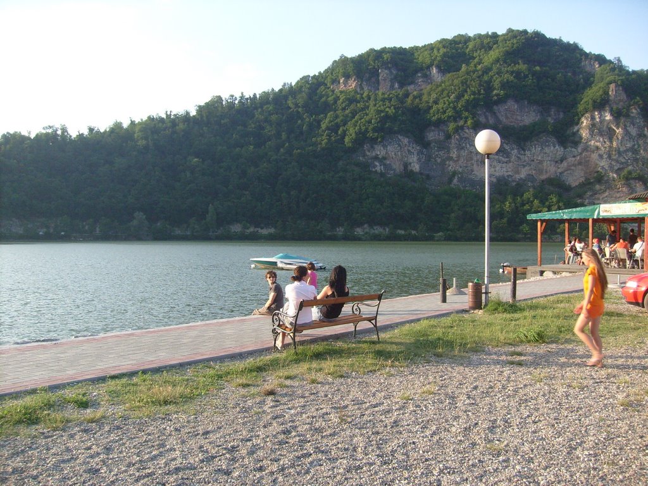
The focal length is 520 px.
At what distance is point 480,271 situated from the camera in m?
32.8

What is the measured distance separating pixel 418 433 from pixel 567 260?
27.0 metres

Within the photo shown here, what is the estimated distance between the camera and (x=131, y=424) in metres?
4.32

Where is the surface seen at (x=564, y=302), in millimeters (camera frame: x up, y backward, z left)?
(-1404, -12242, -5653)

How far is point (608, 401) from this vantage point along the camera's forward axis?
4984 mm

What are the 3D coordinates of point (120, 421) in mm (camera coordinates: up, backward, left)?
(-1504, -4387, 1711)

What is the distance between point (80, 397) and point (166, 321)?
9.65m

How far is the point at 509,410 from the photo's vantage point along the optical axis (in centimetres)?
472

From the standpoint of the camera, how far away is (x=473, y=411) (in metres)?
4.68

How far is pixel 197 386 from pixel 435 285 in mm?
19644

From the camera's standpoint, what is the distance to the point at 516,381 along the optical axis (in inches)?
225

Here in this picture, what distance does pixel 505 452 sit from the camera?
149 inches

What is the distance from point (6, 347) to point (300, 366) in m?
4.61

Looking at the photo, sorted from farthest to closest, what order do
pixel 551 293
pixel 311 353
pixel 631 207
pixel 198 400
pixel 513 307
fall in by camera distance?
pixel 631 207 → pixel 551 293 → pixel 513 307 → pixel 311 353 → pixel 198 400

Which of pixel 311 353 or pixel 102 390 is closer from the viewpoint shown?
pixel 102 390

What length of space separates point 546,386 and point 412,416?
185 centimetres

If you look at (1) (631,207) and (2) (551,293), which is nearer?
(2) (551,293)

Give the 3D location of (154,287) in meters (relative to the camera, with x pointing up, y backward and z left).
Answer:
(-2.05, -23.91, 7.79)

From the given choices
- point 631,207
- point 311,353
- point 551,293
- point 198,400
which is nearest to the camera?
point 198,400

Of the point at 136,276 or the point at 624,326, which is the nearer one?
the point at 624,326

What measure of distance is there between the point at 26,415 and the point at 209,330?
15.2 feet

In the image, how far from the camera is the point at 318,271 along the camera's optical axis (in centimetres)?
3753

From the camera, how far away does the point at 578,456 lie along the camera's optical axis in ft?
12.1
